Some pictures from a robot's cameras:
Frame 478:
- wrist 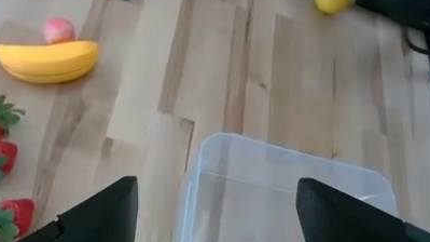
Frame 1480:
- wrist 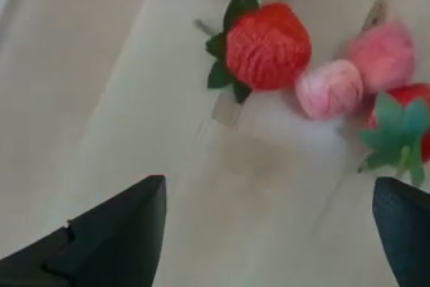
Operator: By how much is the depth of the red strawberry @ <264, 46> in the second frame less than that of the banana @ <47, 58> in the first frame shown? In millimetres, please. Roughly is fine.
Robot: 181
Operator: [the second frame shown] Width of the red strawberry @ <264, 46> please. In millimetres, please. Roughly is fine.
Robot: 30
